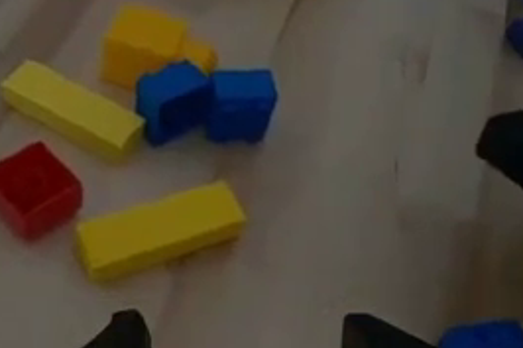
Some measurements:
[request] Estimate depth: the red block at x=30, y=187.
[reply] Roughly 28.0 centimetres.
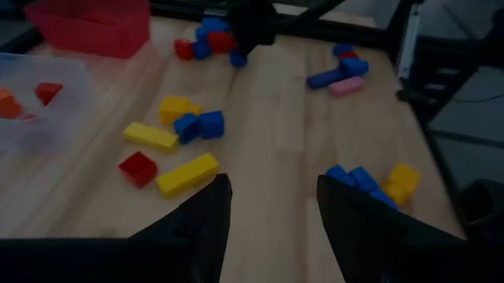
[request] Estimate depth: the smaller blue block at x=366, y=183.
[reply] Roughly 30.8 centimetres.
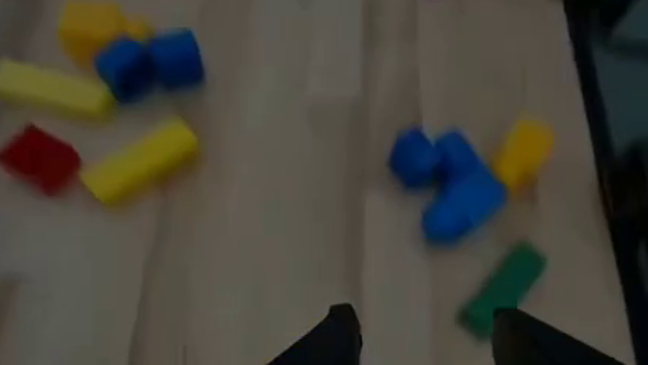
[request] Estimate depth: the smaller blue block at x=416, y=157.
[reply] Roughly 34.4 centimetres.
